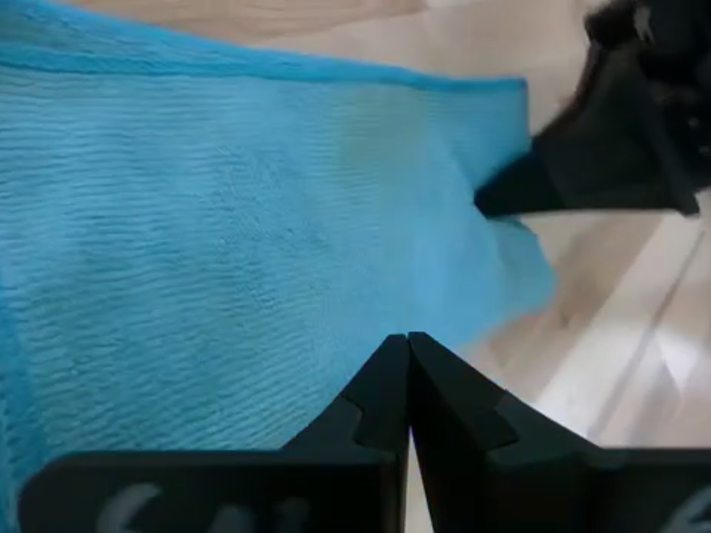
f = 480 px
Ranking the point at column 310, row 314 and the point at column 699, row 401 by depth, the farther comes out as the point at column 699, row 401.
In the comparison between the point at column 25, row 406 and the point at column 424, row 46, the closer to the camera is the point at column 25, row 406.
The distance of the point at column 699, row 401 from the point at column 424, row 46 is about 29.5 cm.
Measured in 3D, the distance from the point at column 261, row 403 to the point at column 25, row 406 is 5.6 cm.
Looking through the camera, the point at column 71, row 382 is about 11.1 cm away.
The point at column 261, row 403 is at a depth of 13.7 cm.
